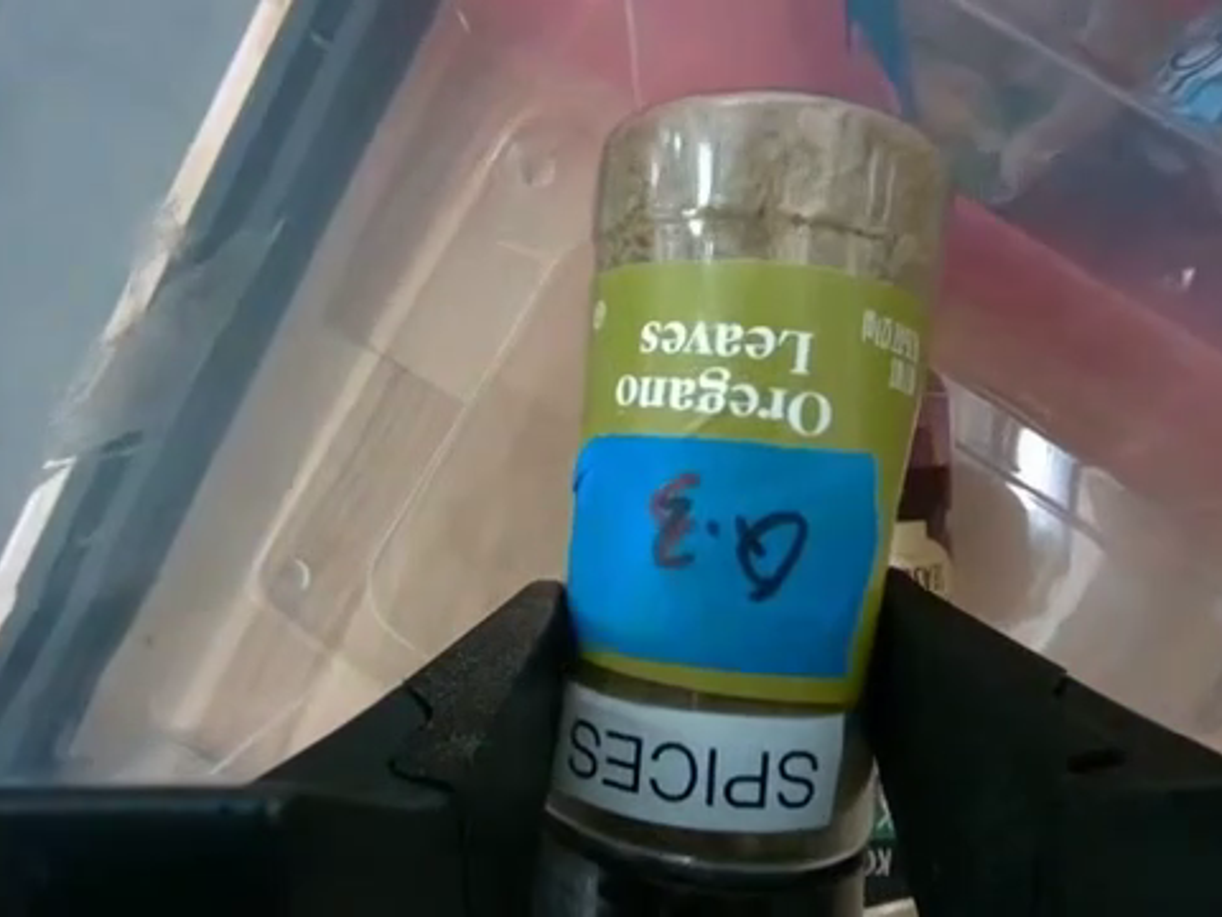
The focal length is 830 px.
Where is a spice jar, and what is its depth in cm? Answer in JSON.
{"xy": [775, 189], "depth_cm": 8.5}
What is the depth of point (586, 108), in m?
0.186
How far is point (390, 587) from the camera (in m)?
0.201
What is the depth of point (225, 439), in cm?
20.5
